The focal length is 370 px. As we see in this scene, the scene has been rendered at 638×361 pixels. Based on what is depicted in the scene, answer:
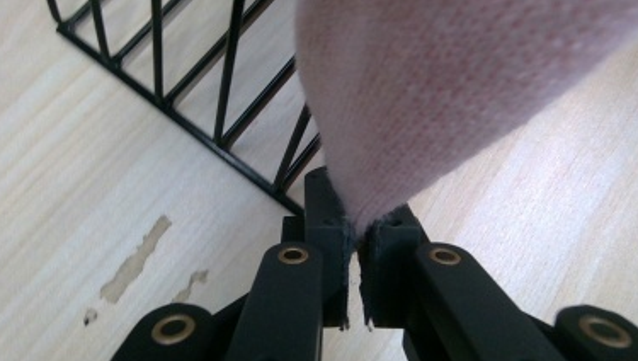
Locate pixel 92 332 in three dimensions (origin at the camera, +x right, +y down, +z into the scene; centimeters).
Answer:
(-8.9, 6.0, 14.3)

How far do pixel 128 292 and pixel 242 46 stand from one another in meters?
0.117

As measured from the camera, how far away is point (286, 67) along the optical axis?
16.6 cm

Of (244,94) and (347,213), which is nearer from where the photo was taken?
(347,213)

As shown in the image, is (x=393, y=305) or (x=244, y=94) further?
(x=244, y=94)

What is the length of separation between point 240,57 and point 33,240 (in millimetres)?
117

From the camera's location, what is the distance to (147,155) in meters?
0.158

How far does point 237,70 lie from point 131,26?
57 millimetres

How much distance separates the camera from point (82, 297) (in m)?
0.146

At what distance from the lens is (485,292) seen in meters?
0.063

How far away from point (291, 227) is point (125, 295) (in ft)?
0.306

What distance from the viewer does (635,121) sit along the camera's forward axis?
0.557ft

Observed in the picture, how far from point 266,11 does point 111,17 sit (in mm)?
75

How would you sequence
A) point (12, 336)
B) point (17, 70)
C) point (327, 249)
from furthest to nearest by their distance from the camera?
point (17, 70), point (12, 336), point (327, 249)

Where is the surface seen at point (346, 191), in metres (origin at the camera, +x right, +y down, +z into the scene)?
(0.006, 0.002, 0.084)

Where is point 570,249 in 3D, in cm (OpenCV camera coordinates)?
(10.6, 2.9, 15.7)

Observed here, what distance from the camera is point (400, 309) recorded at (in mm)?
83

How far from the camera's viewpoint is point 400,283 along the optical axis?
8.2 cm

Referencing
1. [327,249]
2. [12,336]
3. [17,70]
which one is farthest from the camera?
[17,70]

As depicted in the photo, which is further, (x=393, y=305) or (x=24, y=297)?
(x=24, y=297)

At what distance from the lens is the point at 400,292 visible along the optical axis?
0.082 meters

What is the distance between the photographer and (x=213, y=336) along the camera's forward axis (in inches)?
2.22
